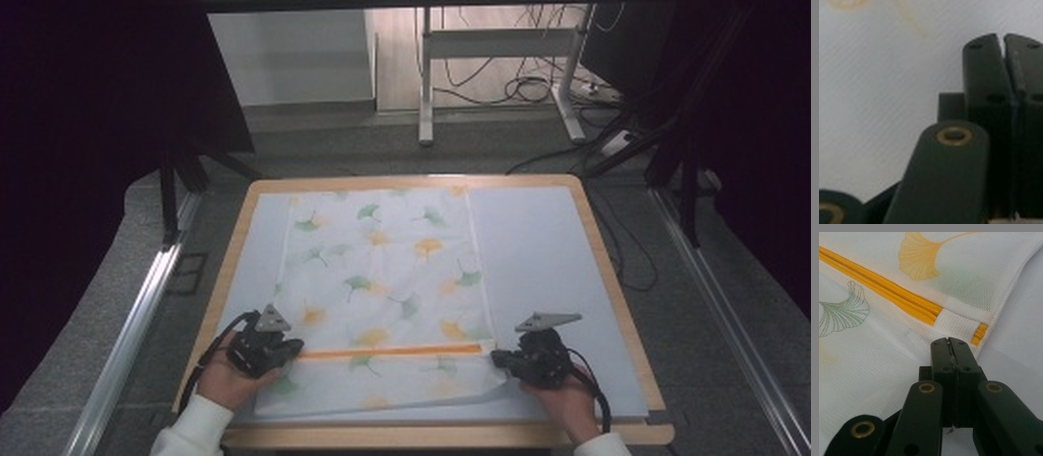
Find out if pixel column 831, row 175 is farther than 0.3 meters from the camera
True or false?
False
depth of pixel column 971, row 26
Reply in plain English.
Looks like 0.117 meters.
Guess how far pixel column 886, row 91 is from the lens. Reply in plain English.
Approximately 0.116 meters.
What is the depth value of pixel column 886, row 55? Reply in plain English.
Looks like 0.118 meters.
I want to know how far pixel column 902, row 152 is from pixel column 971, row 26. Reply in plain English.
Somewhere around 0.039 meters.
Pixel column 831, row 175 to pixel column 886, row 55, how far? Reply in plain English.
Roughly 0.034 meters in a straight line.
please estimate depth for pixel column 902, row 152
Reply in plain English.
Approximately 0.112 meters.
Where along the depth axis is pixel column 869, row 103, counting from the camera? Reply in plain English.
Somewhere near 0.116 meters.
